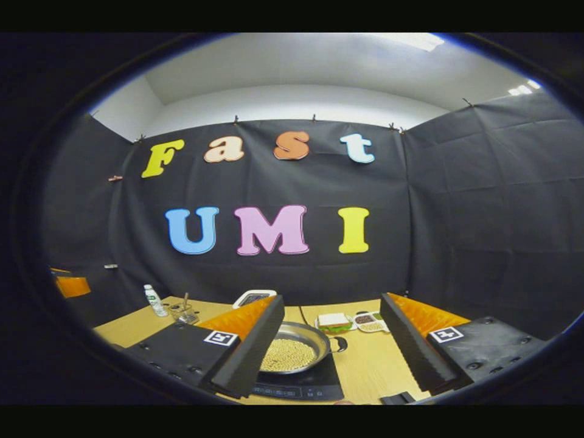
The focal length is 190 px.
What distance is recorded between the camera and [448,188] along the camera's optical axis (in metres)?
0.676

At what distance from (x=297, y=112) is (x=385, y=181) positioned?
2.781 ft

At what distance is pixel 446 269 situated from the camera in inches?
25.55

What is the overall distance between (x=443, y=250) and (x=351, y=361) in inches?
30.51

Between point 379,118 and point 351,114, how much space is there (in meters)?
0.228

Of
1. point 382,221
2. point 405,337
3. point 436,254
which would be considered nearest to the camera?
point 405,337

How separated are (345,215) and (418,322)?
0.914m

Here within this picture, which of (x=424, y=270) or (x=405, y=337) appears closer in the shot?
(x=405, y=337)

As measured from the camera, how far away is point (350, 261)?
3.031 feet

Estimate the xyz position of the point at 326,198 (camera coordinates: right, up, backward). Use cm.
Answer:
(17.9, 12.4, -96.7)

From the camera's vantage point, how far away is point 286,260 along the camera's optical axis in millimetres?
930

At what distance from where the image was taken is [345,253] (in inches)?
36.60

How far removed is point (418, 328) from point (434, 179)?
1046mm

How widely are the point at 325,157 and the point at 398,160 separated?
49.0cm

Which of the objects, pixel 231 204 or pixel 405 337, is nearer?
pixel 405 337

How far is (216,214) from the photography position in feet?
3.181

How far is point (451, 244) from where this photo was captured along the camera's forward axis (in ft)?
2.101

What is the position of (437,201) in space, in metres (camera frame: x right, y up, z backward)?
(0.761, 0.128, -0.748)

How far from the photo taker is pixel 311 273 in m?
0.915

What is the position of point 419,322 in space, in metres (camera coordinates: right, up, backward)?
(0.070, -0.068, -0.070)

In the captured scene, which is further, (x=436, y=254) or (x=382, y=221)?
(x=382, y=221)

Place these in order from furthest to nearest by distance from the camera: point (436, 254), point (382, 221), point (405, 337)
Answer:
point (382, 221) > point (436, 254) > point (405, 337)

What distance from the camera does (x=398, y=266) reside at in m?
0.917
